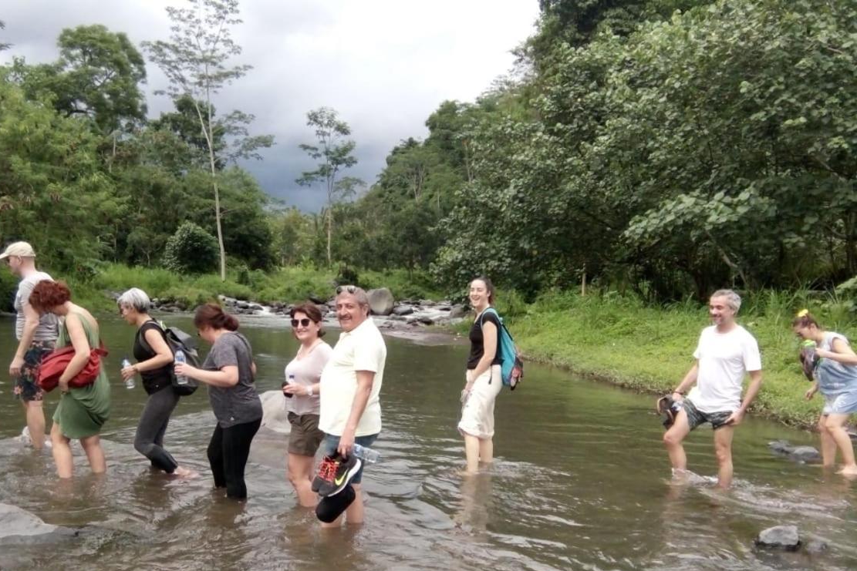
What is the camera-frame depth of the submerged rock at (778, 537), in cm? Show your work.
Edges: (757, 537), (802, 541)
Physical size across the view ≈ 32.3 cm
Size in the image = √((802 − 757)² + (541 − 537)²) = 45 px
Focal length ≈ 720 px
Distance from the camera = focal length × physical size / size in the image = 720 × 32.3 / 45 = 516.8 cm
